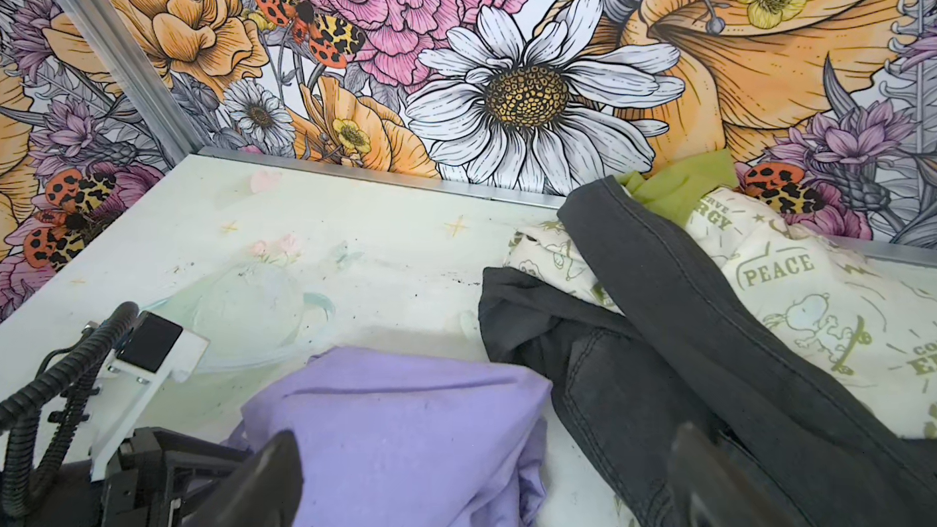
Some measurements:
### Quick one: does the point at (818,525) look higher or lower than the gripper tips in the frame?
lower

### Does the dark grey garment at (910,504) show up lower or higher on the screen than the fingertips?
lower

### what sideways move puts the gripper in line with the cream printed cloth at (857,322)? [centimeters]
26.6 centimetres to the right

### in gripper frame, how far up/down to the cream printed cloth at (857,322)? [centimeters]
12.6 centimetres down

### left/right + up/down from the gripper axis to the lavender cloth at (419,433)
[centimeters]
4.5 centimetres to the left and 20.4 centimetres down

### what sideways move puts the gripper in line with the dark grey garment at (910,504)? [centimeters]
23.2 centimetres to the right

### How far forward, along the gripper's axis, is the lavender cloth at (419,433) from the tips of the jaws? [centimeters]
16.0 centimetres

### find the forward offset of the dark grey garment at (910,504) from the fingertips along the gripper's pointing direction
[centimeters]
8.1 centimetres

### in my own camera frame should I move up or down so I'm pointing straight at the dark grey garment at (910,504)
down

